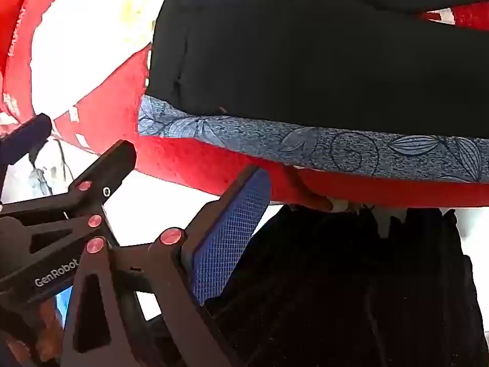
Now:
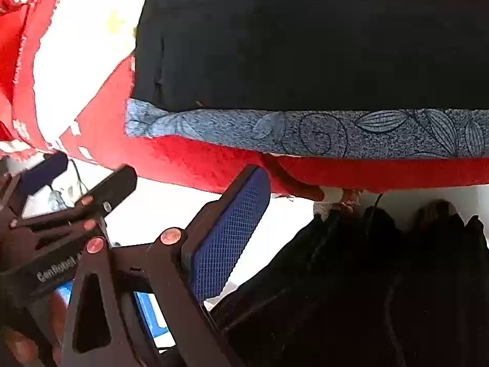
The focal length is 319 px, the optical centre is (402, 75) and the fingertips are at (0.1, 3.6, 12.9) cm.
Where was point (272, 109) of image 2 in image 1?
[304, 124]
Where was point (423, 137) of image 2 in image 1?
[450, 162]
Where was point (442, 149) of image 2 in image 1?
[467, 174]
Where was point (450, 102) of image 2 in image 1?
[478, 131]
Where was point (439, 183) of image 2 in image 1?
[455, 203]
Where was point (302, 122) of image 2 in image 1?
[335, 140]
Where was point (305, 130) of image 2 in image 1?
[337, 147]
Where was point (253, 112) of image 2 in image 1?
[284, 125]
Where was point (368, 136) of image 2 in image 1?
[399, 158]
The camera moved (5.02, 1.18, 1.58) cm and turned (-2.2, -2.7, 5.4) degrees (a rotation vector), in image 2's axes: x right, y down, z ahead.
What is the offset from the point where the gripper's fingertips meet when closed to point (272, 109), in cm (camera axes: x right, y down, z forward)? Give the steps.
In image 1: (304, 124)
Lens distortion: too large to triangulate
Depth by eye ≈ 30.6 cm
Right of the camera ≈ -13.3 cm
Down from the camera ≈ 3.5 cm
From the fingertips = (right, down, depth) − fingertips = (-13.3, 3.5, 30.6) − (0.1, 3.6, 12.9) = (-13.4, -0.1, 17.7) cm
Would closing now pinch that exact spot? no
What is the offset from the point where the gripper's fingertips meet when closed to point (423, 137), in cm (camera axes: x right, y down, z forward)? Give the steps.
In image 1: (450, 162)
Lens distortion: small
Corrected for the turn = (450, 162) rotated by (2.2, 2.7, -5.4) degrees = (472, 144)
Shift in x = 472 − 423 = 49 px
Pixels from centre = 472 − 402 = 70 px
Depth = (focal length × move right − pixels from centre × move ahead) ÷ shift = (319 × 5.02 − 70 × 1.58) ÷ 49 = (1601.38 − 110.6) ÷ 49 = 1490.78 ÷ 49 = 30.4 cm
Right of the camera = (x − centre x) × depth ÷ focal length = (423 − 402) × 30.4 ÷ 319 = 2.0 cm
Down from the camera = (y − centre y) × depth ÷ focal length = (137 − 75) × 30.4 ÷ 319 = 5.9 cm
From the fingertips = (right, down, depth) − fingertips = (2.0, 5.9, 30.4) − (0.1, 3.6, 12.9) = (1.9, 2.3, 17.5) cm
Would closing now pinch that exact spot? no
